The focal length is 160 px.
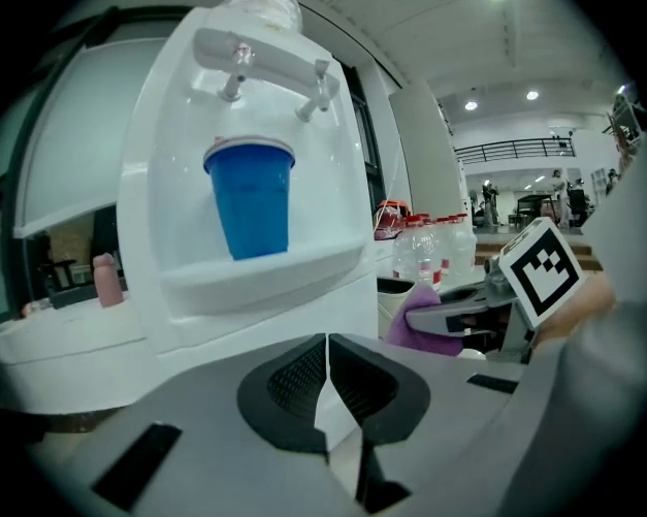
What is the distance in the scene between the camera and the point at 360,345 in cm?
8.5

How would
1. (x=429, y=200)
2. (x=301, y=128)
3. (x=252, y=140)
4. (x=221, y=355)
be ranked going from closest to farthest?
1. (x=252, y=140)
2. (x=221, y=355)
3. (x=301, y=128)
4. (x=429, y=200)

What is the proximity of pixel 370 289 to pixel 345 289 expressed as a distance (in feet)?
0.210

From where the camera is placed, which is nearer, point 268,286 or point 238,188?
point 238,188

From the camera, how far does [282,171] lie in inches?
4.00

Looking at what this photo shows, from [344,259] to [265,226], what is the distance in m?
0.090

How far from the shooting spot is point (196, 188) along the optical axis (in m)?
0.111

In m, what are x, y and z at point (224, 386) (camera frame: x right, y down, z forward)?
(-0.041, 0.053, 0.047)

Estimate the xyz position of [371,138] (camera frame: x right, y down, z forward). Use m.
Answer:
(0.470, -1.170, 1.267)

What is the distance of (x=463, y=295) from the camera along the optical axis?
6.18 inches

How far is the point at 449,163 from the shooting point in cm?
87.8

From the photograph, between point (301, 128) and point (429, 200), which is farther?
point (429, 200)

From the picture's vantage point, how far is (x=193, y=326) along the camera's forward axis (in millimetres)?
91

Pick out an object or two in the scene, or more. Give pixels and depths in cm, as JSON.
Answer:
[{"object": "cup", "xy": [252, 197], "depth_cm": 9.4}]

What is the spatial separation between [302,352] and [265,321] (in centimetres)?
6.4

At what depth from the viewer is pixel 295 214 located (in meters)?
0.182

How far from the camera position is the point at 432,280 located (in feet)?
2.017

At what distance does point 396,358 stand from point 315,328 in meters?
0.114
